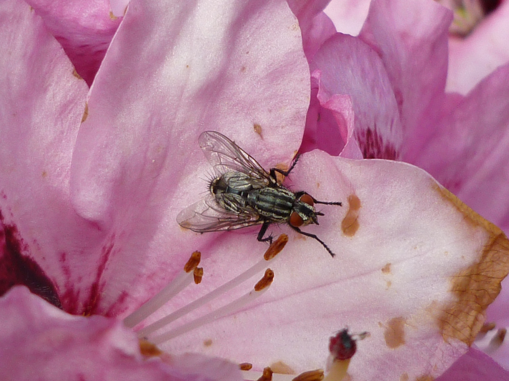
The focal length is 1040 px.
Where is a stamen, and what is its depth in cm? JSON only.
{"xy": [219, 290], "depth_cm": 10.7}
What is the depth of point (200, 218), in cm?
10.7
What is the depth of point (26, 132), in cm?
10.0
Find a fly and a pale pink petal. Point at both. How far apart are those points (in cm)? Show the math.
Fly: pixel (247, 195), depth ≈ 11.7 cm
Pale pink petal: pixel (364, 93), depth ≈ 11.5 cm
Offset in the image plane ≈ 1.7 cm
Depth offset = 11.7 - 11.5 = 0.2 cm
Total distance = √(offset in the image plane² + depth offset²) = √(1.7² + 0.2²) = 1.7 cm
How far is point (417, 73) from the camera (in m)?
0.12
